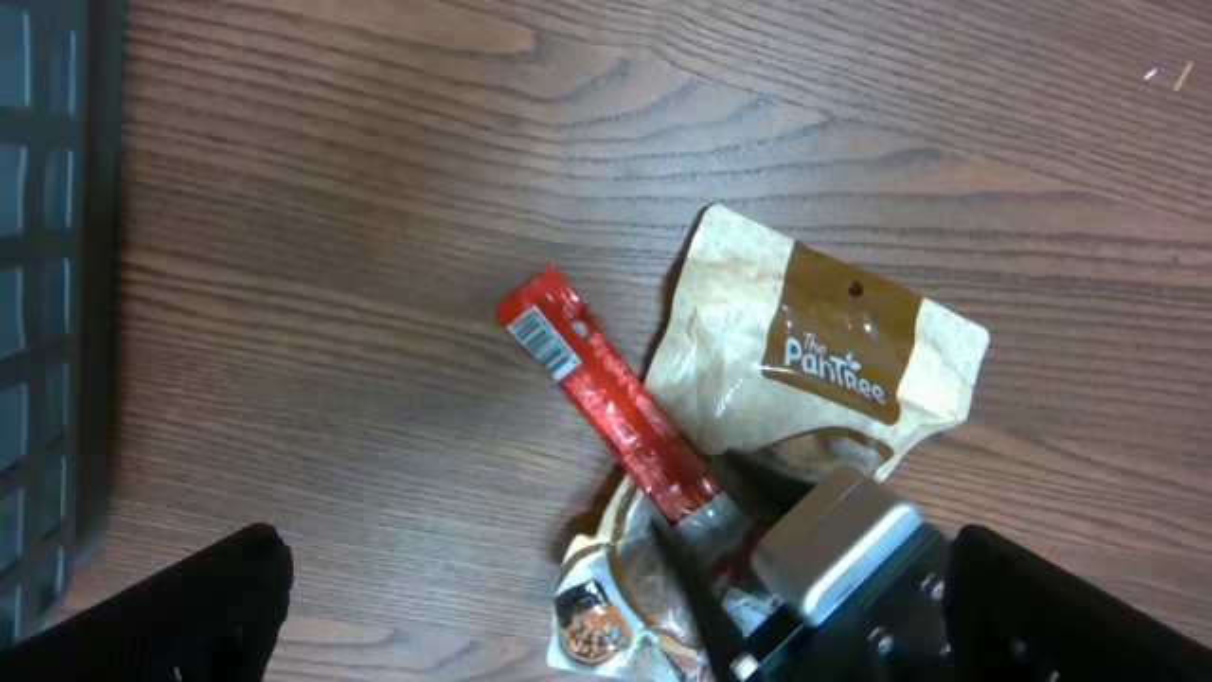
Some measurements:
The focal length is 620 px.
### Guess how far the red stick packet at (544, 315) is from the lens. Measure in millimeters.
270 mm, roughly.

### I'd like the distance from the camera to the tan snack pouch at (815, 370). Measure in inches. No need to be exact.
Estimated at 11 in.

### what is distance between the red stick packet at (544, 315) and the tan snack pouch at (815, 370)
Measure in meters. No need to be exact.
My estimate is 0.12 m.

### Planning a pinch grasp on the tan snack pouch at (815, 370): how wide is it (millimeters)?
94 mm, roughly.

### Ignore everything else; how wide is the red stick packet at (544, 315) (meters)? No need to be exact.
0.03 m or so.

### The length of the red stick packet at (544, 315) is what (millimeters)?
Approximately 125 mm.

